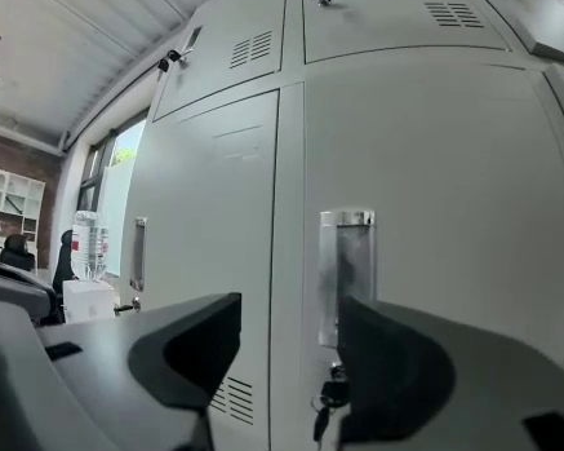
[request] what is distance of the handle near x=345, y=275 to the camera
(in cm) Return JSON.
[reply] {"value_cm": 14.8}
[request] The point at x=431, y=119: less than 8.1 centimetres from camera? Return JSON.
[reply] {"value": false}
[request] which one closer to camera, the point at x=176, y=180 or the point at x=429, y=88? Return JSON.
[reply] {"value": "point at x=429, y=88"}
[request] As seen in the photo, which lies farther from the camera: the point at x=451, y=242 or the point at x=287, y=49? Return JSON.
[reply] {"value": "point at x=287, y=49"}
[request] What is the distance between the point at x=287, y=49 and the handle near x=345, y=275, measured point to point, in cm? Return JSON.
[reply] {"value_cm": 27.4}
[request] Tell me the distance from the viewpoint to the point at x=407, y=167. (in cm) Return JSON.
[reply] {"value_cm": 13.5}
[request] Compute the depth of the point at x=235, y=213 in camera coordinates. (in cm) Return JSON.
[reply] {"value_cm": 19.4}
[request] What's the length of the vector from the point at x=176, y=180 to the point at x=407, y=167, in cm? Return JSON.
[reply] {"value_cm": 26.5}
